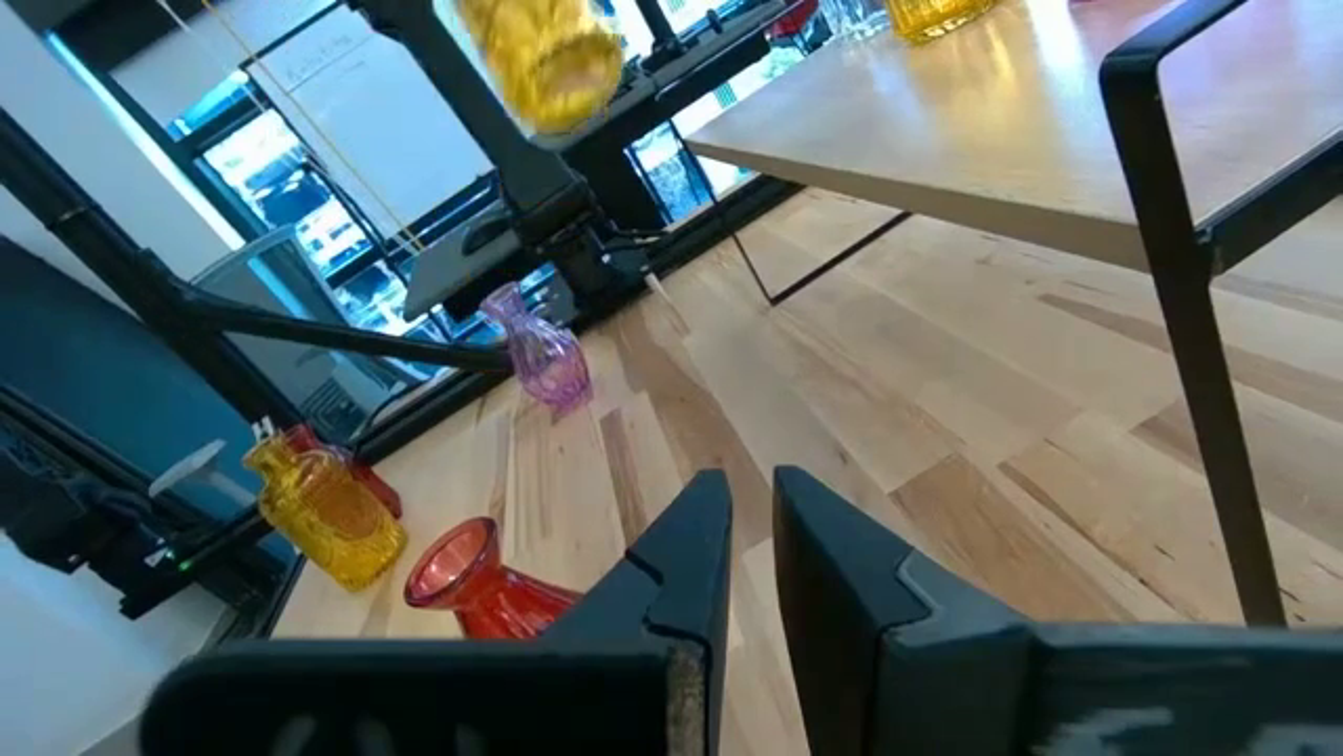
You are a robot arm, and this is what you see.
Estimate depth: the yellow vase seen at x=315, y=502. Report lengths in centimeters. Leave out the unit.
Answer: 50.6
how long the yellow vase seen at x=315, y=502 is, in centimeters? Leave out the unit.
Answer: 13.1
which is deeper the pink vase seen at x=548, y=360 or the red vase seen at x=506, y=605
Answer: pink vase
